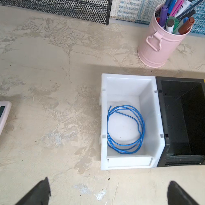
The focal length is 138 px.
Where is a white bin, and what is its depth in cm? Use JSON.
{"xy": [129, 162], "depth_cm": 28.5}
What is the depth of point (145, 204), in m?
0.30
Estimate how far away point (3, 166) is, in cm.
28.7
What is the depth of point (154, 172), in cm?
32.4
